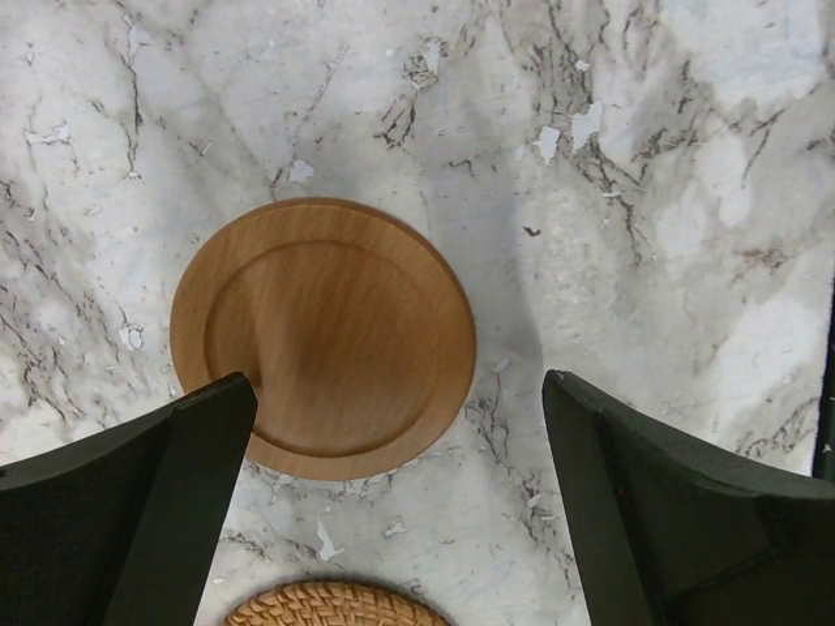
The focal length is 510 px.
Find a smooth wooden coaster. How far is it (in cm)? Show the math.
Location: (317, 296)
Edge pixels: (223, 229), (429, 444)
Apparent size = sqrt((429 - 223)^2 + (444 - 229)^2) = 298 px
Physical size: about 8.9 cm
Depth = focal length * physical size / apparent size = 510 * 8.9 / 298 = 15.2 cm
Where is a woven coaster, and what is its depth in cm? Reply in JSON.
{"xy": [315, 603], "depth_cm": 18.7}
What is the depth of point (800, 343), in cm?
16.2
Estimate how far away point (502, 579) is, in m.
0.193
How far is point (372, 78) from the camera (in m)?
0.132
